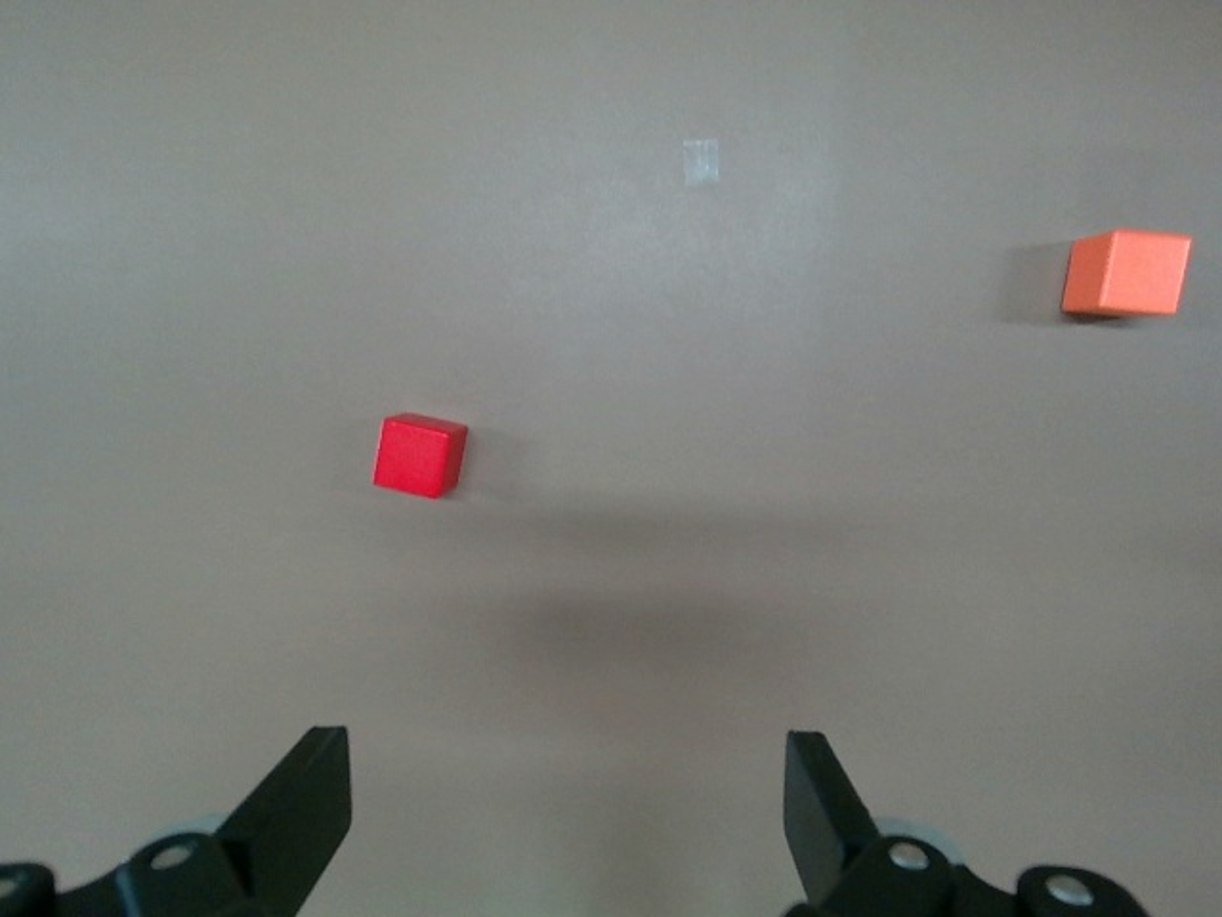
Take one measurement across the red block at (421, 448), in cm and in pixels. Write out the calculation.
True size ≈ 5.7 cm
Opposite edges: (412, 495), (427, 417)
Apparent size = sqrt((427 - 412)^2 + (495 - 417)^2) = 79 px
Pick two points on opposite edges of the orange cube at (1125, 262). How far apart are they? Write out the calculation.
True size ≈ 5.5 cm
Opposite edges: (1125, 230), (1125, 318)
Apparent size = 318 - 230 = 88 px
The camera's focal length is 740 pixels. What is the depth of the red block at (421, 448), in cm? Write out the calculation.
Distance from the camera = focal length * true size / apparent size = 740 * 5.7 / 79 = 53.4 cm
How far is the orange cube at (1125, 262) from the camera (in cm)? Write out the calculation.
Distance from the camera = focal length * true size / apparent size = 740 * 5.5 / 88 = 46.2 cm
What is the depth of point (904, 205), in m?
0.51
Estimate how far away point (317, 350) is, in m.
0.55
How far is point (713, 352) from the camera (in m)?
0.54
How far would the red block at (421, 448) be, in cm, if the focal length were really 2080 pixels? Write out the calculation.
Distance from the camera = focal length * true size / apparent size = 2080 * 5.7 / 79 = 150.1 cm
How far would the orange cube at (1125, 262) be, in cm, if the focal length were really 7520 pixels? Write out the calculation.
Distance from the camera = focal length * true size / apparent size = 7520 * 5.5 / 88 = 470.0 cm
